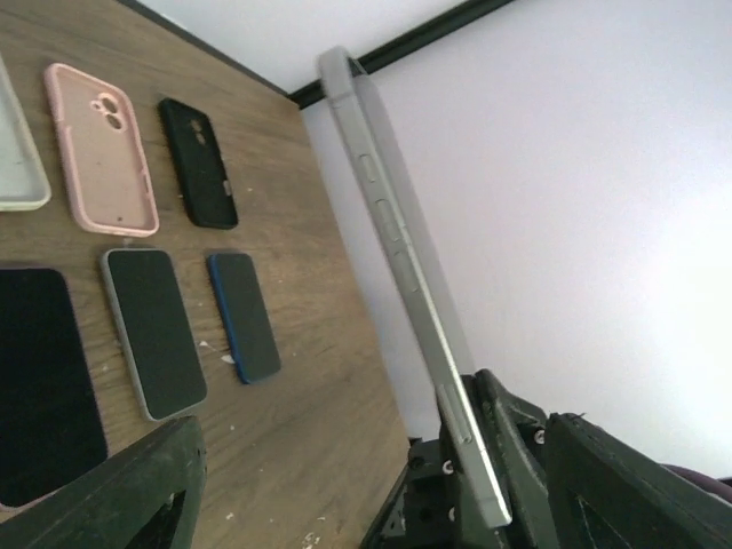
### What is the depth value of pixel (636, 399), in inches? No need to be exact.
30 in

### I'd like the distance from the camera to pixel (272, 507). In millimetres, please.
459 mm

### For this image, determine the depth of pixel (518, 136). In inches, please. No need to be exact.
31 in

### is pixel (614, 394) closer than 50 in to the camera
Yes

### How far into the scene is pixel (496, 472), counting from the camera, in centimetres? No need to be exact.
13 cm

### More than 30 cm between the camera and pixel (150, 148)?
Yes

